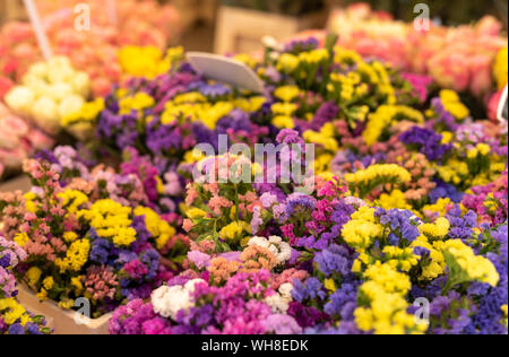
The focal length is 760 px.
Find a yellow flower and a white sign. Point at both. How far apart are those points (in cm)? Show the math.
Yellow flower: at (379, 175), depth ≈ 106.2 cm
White sign: at (225, 70), depth ≈ 131.9 cm
Gap in the image plane ≈ 28.9 cm
Depth gap = 131.9 − 106.2 = 25.7 cm
Total distance = √(gap in the image plane² + depth gap²) = √(28.9² + 25.7²) = 38.7 cm
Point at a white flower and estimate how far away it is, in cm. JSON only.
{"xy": [173, 299], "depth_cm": 83.6}
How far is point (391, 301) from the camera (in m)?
0.788
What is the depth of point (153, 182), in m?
1.207
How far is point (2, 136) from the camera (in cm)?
131.5
